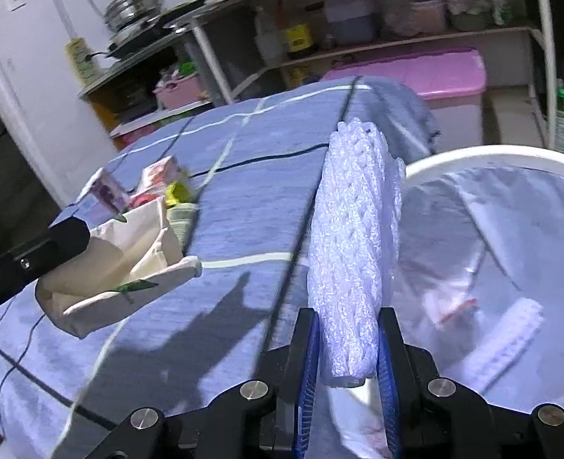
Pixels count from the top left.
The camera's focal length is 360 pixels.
Seen from the camera, the point at (142, 92) lies at a depth of 1.396 m.
Seen from the camera, the point at (506, 99) lies at a depth of 1.156 m.
From where the picture was taken, the point at (549, 53) is about 0.632 m away.
Going straight from the point at (412, 295) to the point at (142, 92) covers 1.453 m.
The depth of the point at (90, 164) is 1.474 m.
Between the point at (512, 366) and the point at (412, 295), the one closer to the camera is the point at (512, 366).
In the real scene, the point at (512, 366) and the point at (281, 408) are separated by 0.273 m, point to point.
